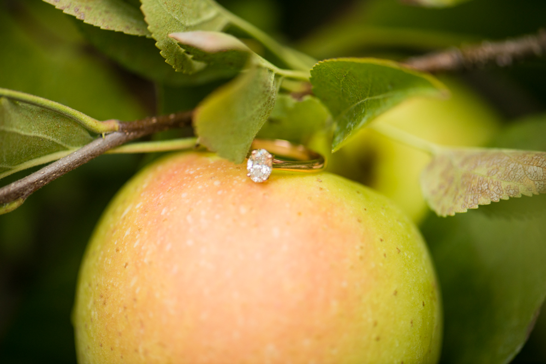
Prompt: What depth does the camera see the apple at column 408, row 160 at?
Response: From the viewpoint of this photo, the apple at column 408, row 160 is 17.6 cm away.

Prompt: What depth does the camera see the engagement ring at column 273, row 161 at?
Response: From the viewpoint of this photo, the engagement ring at column 273, row 161 is 11.2 cm away.

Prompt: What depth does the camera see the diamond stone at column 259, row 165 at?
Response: From the viewpoint of this photo, the diamond stone at column 259, row 165 is 11.0 cm away.

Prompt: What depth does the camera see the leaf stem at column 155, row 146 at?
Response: From the viewpoint of this photo, the leaf stem at column 155, row 146 is 12.3 cm away.

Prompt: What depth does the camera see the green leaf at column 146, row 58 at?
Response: From the viewpoint of this photo, the green leaf at column 146, row 58 is 13.4 cm away.

